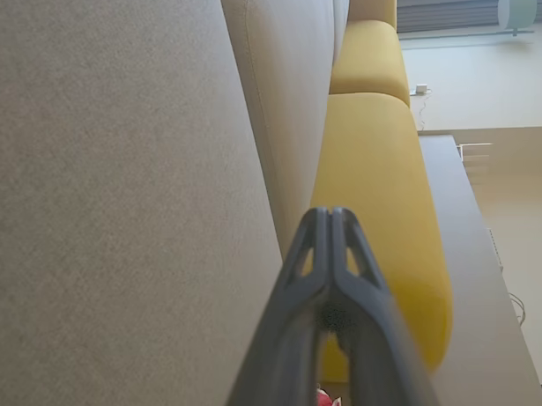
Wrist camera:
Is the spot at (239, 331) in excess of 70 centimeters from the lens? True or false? false
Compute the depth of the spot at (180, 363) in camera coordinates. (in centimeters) 28.5
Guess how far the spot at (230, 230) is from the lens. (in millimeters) 371
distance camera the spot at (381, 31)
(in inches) 97.6
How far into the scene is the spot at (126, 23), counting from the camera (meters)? 0.234
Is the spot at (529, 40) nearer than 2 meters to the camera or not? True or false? false
